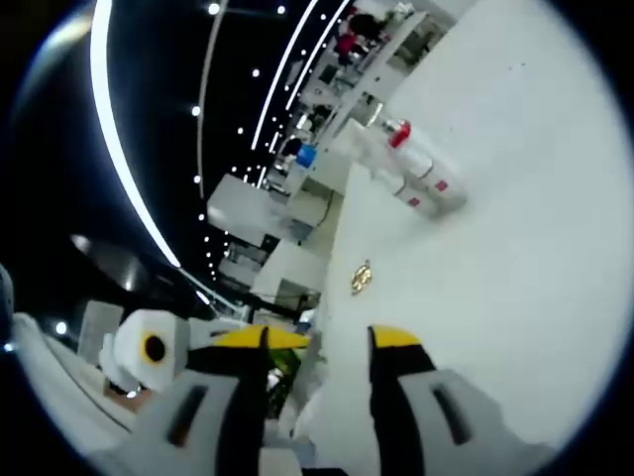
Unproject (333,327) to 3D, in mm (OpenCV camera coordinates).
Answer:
(35, 209, 436)

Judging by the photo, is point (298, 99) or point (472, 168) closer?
point (472, 168)

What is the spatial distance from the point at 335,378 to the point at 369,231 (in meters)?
0.332

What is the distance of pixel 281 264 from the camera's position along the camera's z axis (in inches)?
80.33

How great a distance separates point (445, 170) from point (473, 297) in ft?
0.522

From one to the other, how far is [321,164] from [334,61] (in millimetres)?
3702

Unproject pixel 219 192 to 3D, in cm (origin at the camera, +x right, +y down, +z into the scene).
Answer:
(-237.2, -102.5, 453.0)

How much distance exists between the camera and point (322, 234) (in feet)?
12.063

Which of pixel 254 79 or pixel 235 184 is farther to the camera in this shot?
pixel 235 184

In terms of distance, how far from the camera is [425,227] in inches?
11.83

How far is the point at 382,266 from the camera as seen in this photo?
1.220 feet

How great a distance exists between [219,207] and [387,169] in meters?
4.869

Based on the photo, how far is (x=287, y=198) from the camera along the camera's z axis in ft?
13.565

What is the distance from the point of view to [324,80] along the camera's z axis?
4.355 metres

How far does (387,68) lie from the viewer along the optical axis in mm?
1445

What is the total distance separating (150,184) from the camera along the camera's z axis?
2.346m

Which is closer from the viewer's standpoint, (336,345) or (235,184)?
(336,345)

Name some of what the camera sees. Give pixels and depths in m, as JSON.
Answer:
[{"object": "bottles", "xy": [416, 169], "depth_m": 0.224}, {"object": "small gold packet", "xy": [362, 278], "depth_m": 0.423}]
